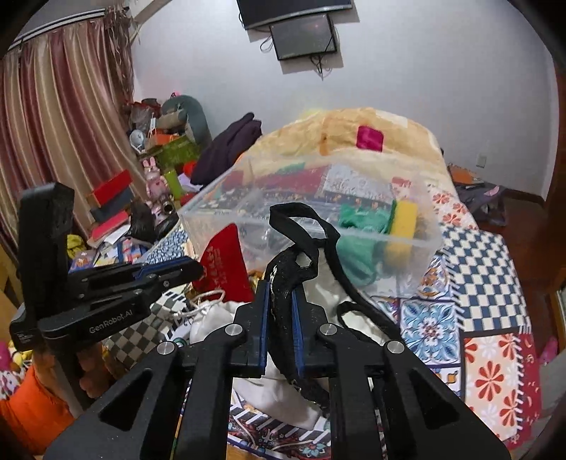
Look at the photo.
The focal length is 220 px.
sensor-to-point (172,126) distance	153 centimeters
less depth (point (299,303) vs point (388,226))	point (299,303)
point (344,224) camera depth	24 centimeters
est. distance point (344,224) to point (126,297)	22 centimeters
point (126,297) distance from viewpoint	11 centimeters
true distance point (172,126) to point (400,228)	190 centimeters
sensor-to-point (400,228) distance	19 centimeters
